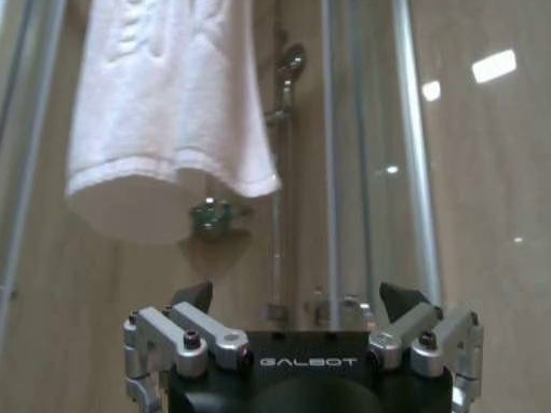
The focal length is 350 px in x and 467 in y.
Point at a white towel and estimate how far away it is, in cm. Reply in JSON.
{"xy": [169, 114], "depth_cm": 38.6}
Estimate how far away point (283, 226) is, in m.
1.228
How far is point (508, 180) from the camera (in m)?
0.852
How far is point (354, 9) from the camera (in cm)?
77.1
